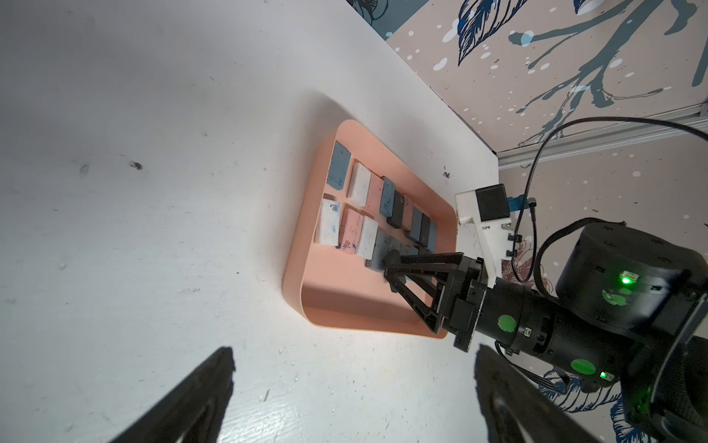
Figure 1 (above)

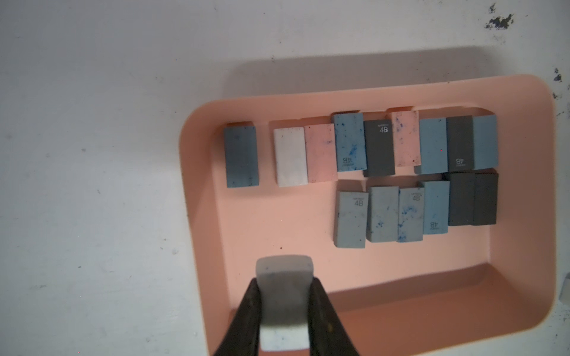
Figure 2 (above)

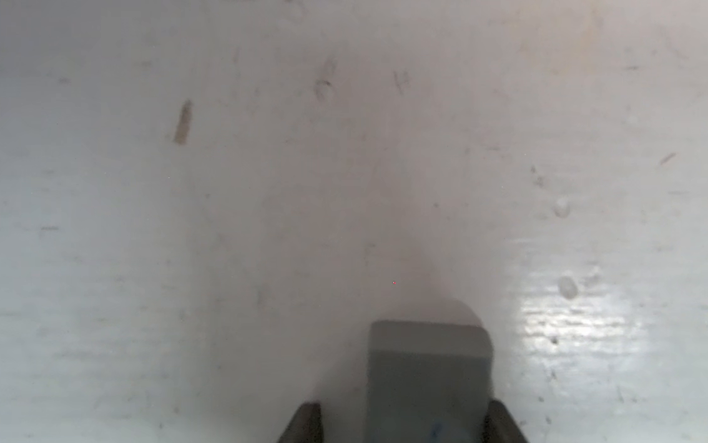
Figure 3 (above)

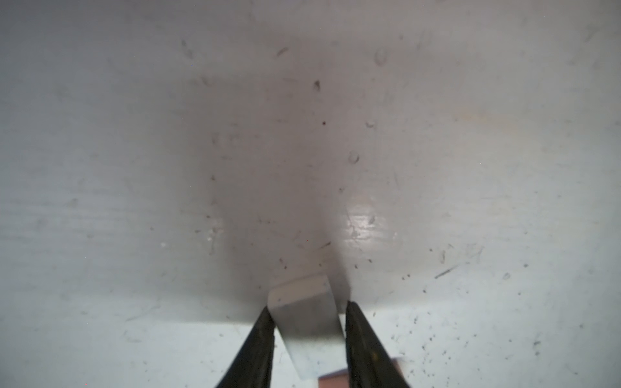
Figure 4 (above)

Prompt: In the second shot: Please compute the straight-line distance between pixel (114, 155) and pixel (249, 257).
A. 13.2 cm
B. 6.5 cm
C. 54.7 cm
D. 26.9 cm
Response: A.

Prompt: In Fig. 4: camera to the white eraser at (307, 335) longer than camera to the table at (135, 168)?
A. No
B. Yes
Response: B.

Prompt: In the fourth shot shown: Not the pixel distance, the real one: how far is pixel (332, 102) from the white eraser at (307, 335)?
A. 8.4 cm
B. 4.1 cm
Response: A.

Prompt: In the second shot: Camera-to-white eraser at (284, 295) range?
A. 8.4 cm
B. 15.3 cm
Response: A.

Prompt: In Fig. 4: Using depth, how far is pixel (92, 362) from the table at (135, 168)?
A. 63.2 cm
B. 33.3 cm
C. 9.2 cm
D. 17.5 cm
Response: C.

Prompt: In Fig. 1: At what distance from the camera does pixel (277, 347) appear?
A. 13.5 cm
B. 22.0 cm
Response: B.

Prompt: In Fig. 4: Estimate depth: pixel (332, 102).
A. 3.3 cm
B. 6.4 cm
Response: B.

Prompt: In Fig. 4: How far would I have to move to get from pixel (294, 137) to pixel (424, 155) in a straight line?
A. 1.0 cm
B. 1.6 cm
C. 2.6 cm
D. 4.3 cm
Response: D.

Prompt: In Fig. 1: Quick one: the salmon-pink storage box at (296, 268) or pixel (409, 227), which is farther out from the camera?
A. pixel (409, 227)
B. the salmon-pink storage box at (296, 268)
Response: A.

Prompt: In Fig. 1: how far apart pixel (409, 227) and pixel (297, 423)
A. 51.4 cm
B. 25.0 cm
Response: B.

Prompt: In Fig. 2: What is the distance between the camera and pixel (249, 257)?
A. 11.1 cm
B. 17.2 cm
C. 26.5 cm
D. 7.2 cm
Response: B.

